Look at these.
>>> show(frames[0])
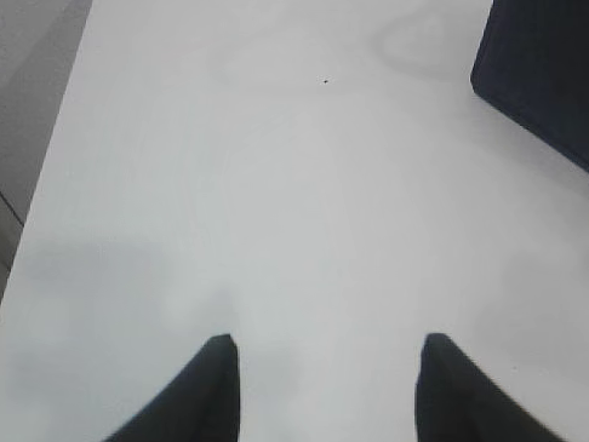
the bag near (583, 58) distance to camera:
36 cm.
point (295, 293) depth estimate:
37 cm.
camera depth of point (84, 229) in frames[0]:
42 cm.
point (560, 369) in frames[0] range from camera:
32 cm.
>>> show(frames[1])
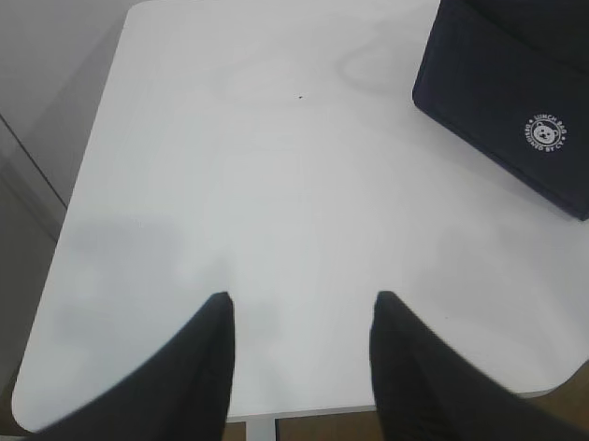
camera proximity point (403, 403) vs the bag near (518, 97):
Point (403, 403).
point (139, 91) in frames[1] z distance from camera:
51 cm.
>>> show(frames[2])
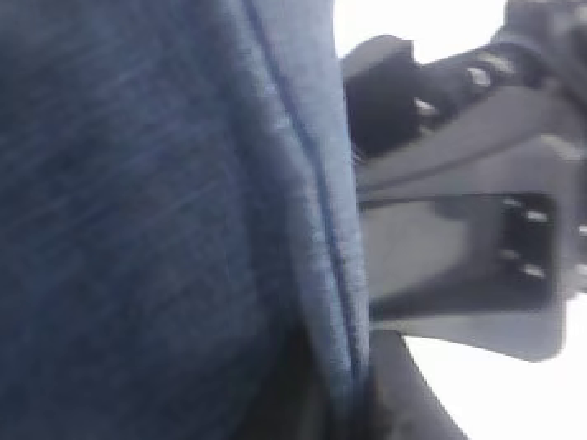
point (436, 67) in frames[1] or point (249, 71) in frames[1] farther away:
Point (249, 71) in frames[1].
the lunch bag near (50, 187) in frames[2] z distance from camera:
11 cm.
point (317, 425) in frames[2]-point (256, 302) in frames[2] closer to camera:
Point (317, 425) in frames[2].
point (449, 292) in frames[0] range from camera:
35 cm.
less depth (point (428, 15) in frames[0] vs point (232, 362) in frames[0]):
Point (232, 362) in frames[0].
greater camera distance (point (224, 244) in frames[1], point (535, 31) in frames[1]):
Point (224, 244) in frames[1].
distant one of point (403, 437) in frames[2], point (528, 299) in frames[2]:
Point (528, 299) in frames[2].
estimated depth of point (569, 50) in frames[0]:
36 cm.
